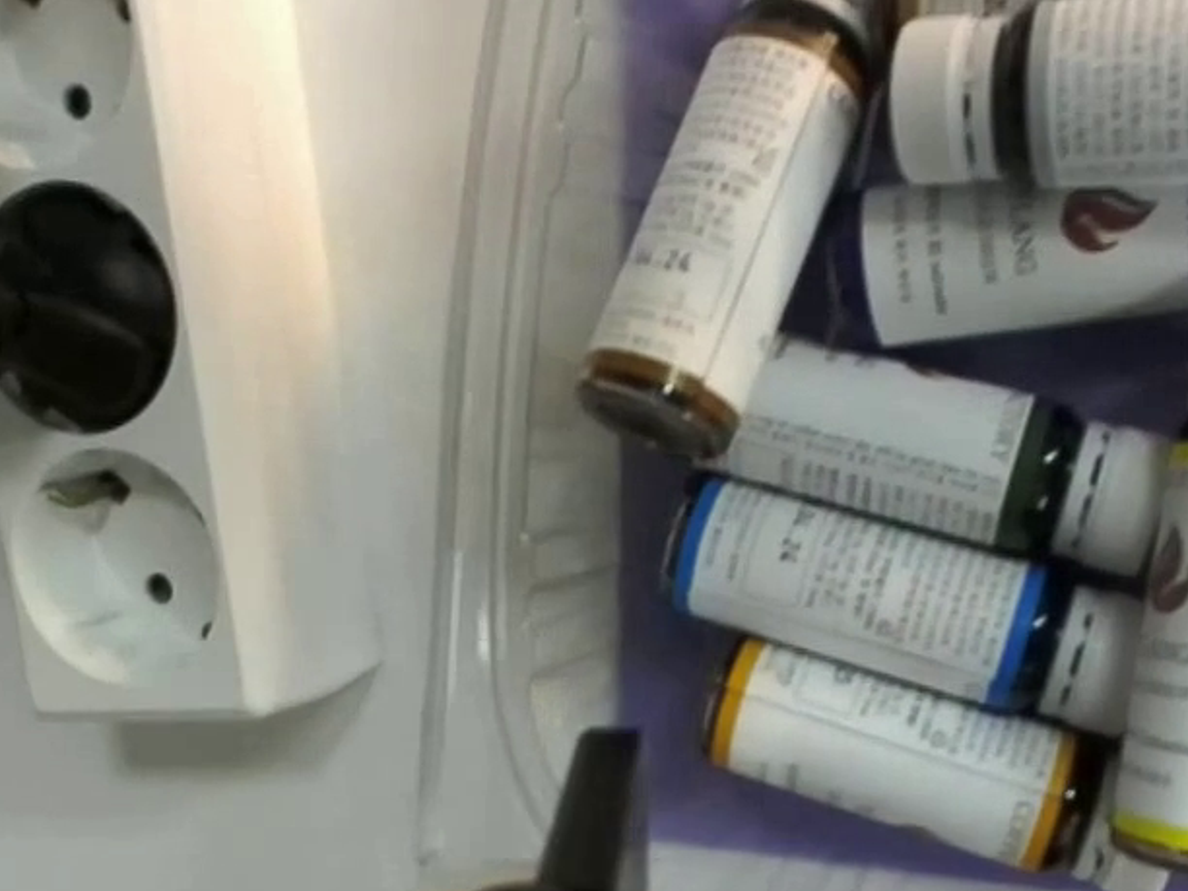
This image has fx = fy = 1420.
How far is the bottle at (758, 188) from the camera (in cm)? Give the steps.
True size ~ 2.3 cm
Opposite edges: (670, 152), (822, 215)
Size in the image = sqrt((822 - 670)**2 + (215 - 152)**2) = 165 px
Depth = focal length * true size / size in the image = 1420 * 2.3 / 165 = 19.8 cm
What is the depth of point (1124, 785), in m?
0.202
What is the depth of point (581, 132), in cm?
24.1
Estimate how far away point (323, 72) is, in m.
0.251
